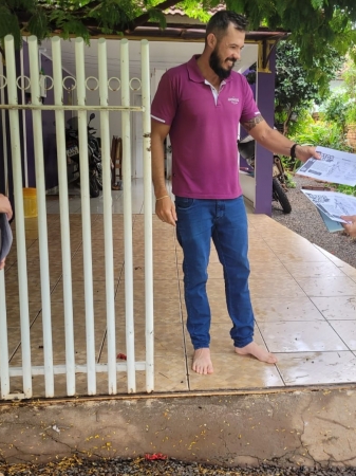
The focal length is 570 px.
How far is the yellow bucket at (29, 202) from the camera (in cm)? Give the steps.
Opposite edges: (29, 186), (31, 217)
Actual size ≈ 38.0 cm
Apparent size = √((31 − 29)² + (217 − 186)²) = 31 px
Depth = focal length × actual size ÷ apparent size = 570 × 38.0 ÷ 31 = 698.7 cm
